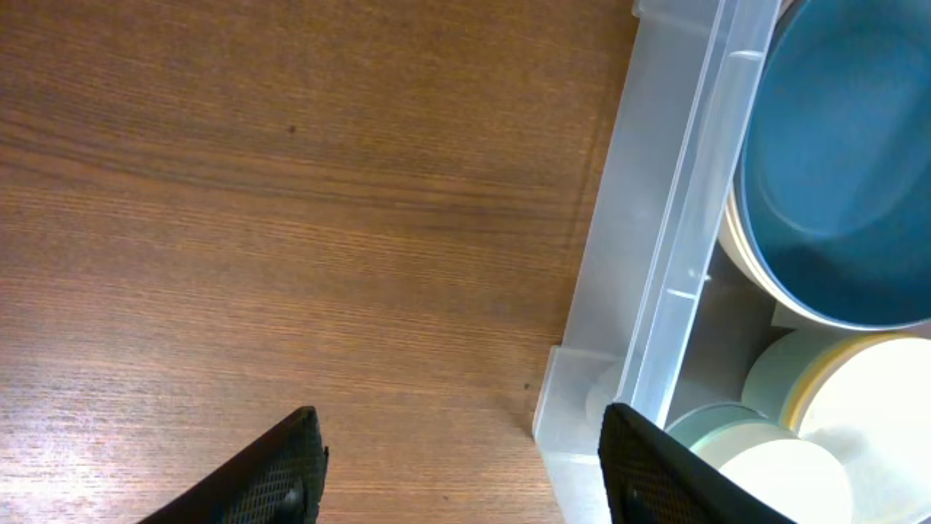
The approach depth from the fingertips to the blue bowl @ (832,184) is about 8 inches.
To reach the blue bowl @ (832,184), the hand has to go right.
